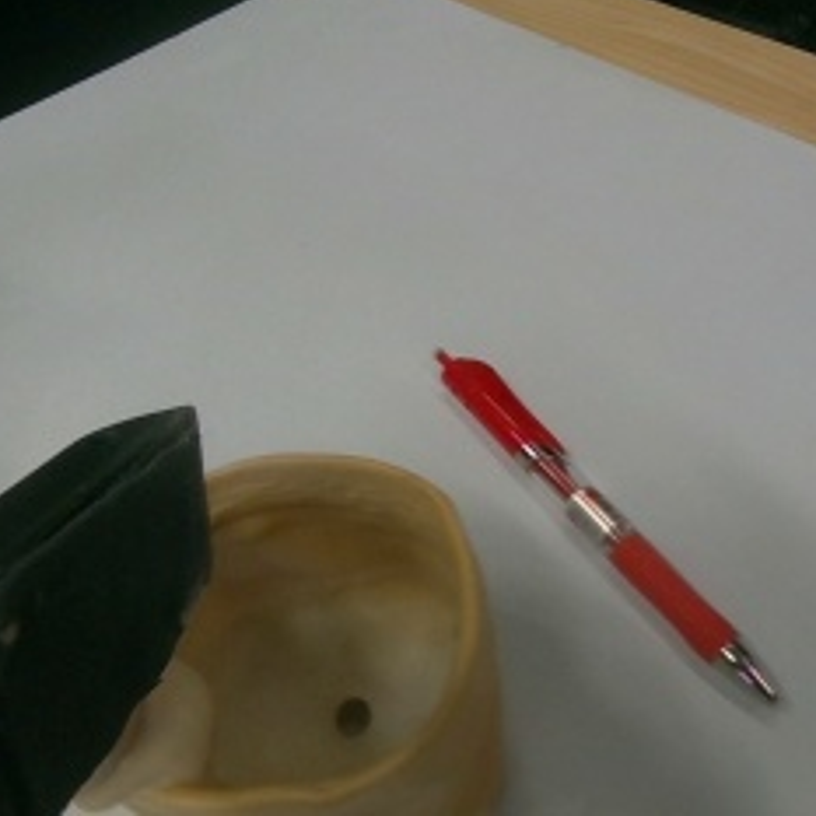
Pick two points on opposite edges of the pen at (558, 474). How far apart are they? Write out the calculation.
Physical size ≈ 14.5 cm
Endpoints: (447, 354), (766, 698)
Size in the image = √((766 - 447)² + (698 - 354)²) = 469 px
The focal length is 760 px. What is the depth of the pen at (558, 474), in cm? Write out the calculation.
Depth = focal length · physical size / size in the image = 760 · 14.5 / 469 = 23.5 cm
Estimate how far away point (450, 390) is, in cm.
26.5
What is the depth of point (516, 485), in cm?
24.0
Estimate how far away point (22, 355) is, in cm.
30.0
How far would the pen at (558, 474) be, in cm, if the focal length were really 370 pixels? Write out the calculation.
Depth = focal length · physical size / size in the image = 370 · 14.5 / 469 = 11.4 cm
